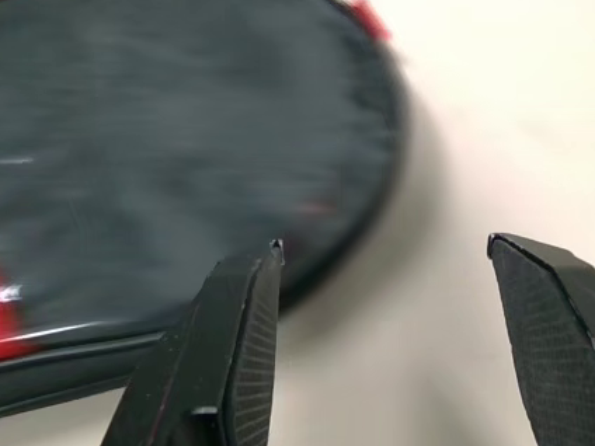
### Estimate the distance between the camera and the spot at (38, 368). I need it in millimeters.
~144 mm.

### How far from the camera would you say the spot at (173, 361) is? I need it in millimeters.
~68 mm.

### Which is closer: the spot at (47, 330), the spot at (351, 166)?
The spot at (47, 330).

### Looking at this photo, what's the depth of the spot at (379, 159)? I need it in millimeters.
~184 mm.

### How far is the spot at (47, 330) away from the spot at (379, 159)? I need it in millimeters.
~111 mm.

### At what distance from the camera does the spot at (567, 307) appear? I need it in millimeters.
~71 mm.

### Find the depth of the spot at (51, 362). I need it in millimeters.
~144 mm.

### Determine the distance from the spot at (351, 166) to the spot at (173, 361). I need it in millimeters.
~124 mm.

